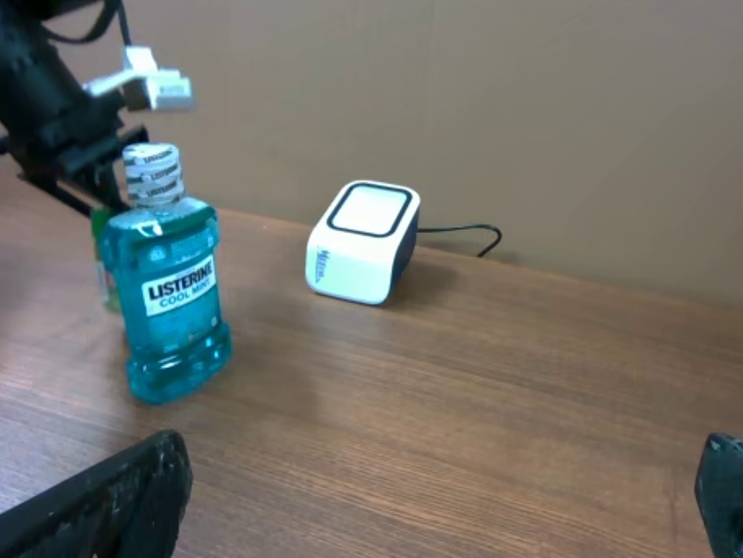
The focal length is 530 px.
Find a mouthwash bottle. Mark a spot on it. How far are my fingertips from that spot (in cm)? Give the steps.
Where the fingertips would meet: pixel (442, 457), depth: about 9.5 cm
Mouthwash bottle: pixel (158, 238), depth: about 32.4 cm
Ahead = object depth - fingertip depth = 32.4 - 9.5 = 22.9 cm
Right of the fingertips: about -17.6 cm
Down from the fingertips: about -5.0 cm
Distance = sqrt(ahead^2 + right^2 + down^2) = sqrt(22.9^2 + (-17.6)^2 + (-5.0)^2) = 29.3 cm
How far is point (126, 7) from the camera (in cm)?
67.0
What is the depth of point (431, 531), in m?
0.297
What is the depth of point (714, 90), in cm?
53.6
